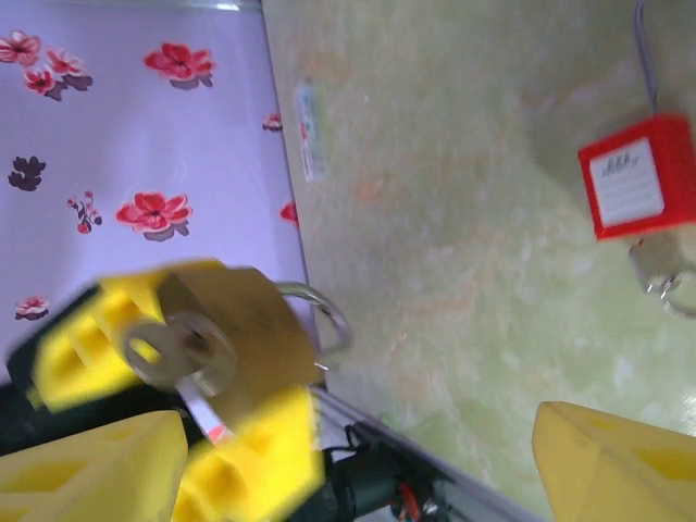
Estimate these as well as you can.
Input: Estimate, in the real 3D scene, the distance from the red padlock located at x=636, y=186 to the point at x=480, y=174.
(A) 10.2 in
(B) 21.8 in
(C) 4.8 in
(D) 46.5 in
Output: C
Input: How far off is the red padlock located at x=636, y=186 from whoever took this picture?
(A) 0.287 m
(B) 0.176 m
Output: B
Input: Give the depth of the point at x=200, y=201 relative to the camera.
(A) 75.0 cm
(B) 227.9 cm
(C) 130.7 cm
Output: A
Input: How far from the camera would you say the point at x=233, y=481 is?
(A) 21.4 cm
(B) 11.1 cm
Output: B
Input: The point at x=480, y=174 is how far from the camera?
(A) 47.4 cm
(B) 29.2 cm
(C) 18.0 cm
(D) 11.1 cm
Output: B
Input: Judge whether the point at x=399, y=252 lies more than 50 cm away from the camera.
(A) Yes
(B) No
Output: B
